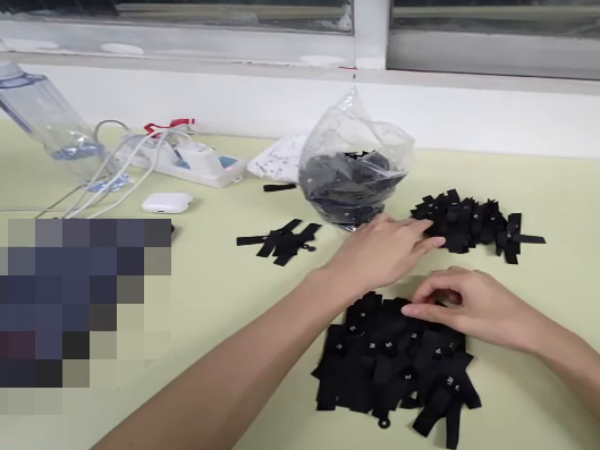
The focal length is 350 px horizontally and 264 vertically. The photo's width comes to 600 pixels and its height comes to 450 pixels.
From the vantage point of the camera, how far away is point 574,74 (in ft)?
1.527

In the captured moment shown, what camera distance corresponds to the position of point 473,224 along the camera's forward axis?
16.52 inches

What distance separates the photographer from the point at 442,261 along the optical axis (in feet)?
1.317

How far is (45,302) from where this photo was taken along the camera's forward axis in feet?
1.536

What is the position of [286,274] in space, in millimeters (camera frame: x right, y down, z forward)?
(-11, 77, 436)

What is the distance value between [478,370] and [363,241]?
19.2 centimetres

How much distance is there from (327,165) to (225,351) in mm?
241

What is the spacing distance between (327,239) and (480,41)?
0.480 metres

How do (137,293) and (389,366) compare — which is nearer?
(389,366)

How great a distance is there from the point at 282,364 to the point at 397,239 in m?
0.176

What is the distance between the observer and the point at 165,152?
58.8cm

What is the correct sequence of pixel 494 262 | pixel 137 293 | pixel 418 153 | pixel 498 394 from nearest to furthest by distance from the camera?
pixel 498 394, pixel 494 262, pixel 137 293, pixel 418 153

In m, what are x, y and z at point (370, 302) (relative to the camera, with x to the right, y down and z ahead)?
(0.077, 0.110, 0.380)

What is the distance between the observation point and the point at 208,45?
60.9 centimetres

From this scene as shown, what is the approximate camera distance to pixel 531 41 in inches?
18.53

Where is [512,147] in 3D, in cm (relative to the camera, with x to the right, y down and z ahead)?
(37.5, -18.2, 55.4)

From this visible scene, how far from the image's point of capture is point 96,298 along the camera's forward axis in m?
0.503

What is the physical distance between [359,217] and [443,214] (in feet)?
0.360

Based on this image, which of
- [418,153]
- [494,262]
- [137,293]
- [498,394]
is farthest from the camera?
[418,153]

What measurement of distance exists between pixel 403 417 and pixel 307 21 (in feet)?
2.188

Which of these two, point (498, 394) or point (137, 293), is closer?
point (498, 394)

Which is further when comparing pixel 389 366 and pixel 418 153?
pixel 418 153

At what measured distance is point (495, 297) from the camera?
0.295 m
